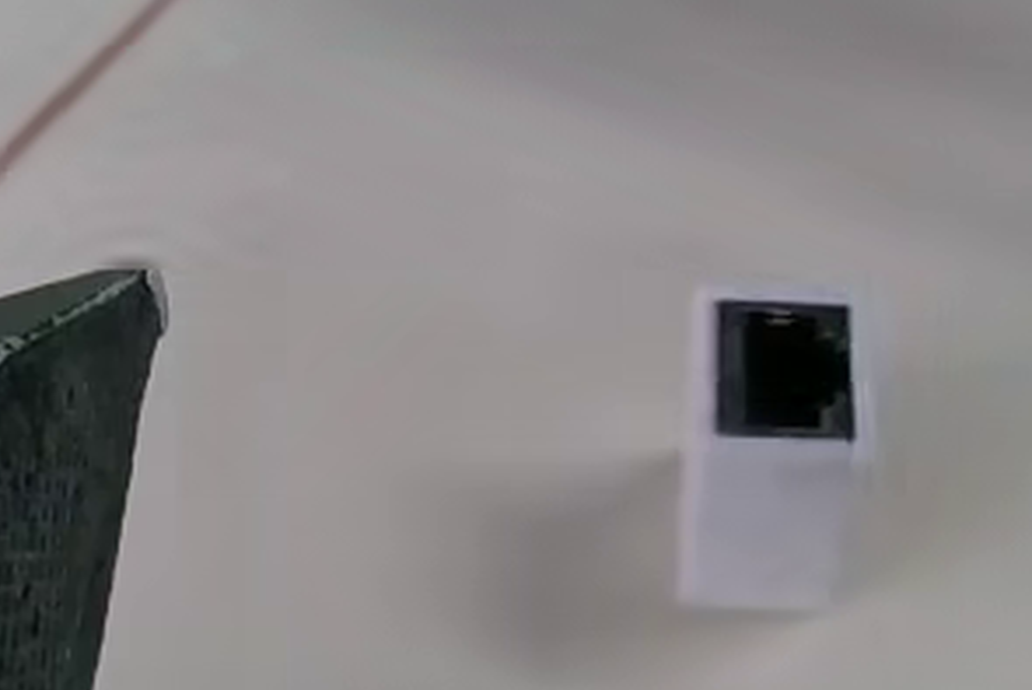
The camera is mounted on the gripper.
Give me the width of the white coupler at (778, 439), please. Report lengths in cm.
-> 1.7 centimeters
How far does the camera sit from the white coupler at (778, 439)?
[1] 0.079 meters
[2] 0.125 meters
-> [2] 0.125 meters
